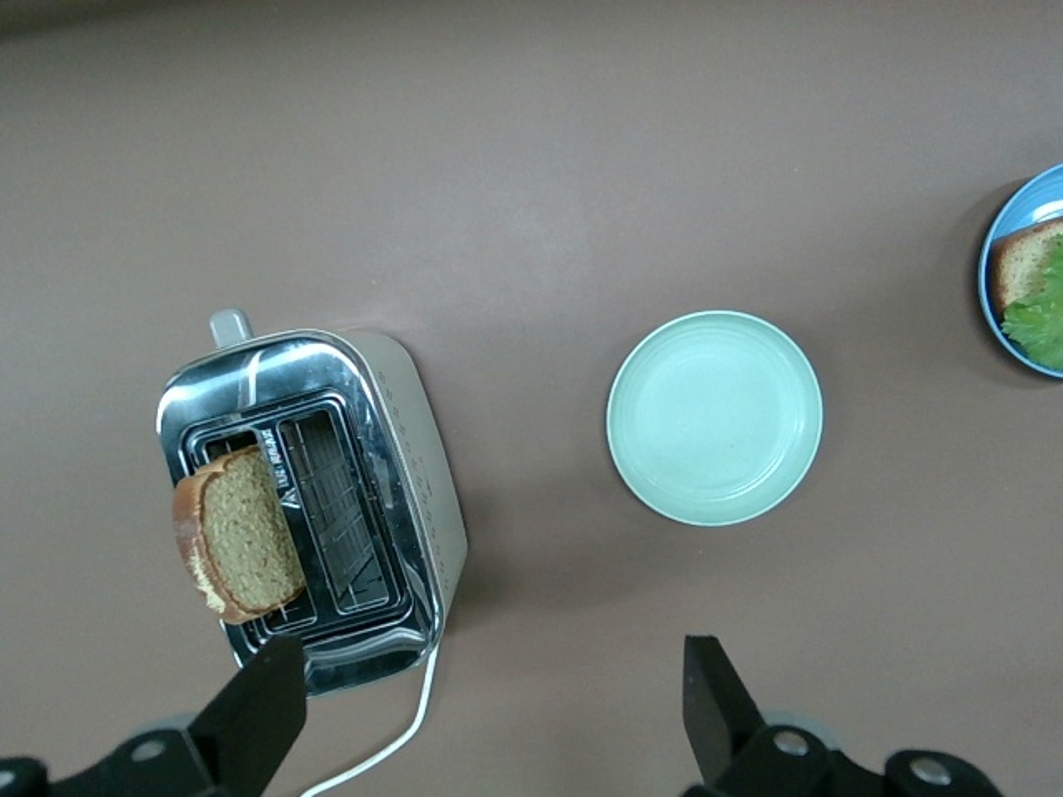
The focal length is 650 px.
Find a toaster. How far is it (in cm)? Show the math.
Position in the image: (334, 407)
Opposite edges: (264, 336), (378, 677)
Size in the image = sqrt((378 - 264)^2 + (677 - 336)^2) = 360 px
Real size ≈ 24.6 cm
Distance = focal length * real size / size in the image = 650 * 24.6 / 360 = 44.4 cm
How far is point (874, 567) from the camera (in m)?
0.625
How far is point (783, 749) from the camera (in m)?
0.102
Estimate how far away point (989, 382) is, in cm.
60.6
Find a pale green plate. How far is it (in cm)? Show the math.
Position in the image: (715, 415)
Opposite edges: (607, 418), (821, 418)
Size in the image = 821 - 607 = 214 px
Real size ≈ 19.8 cm
Distance = focal length * real size / size in the image = 650 * 19.8 / 214 = 60.1 cm
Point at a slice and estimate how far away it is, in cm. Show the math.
Position in the image: (235, 538)
Opposite edges: (209, 463), (258, 615)
Size in the image = sqrt((258 - 209)^2 + (615 - 463)^2) = 160 px
Real size ≈ 10.1 cm
Distance = focal length * real size / size in the image = 650 * 10.1 / 160 = 41.0 cm
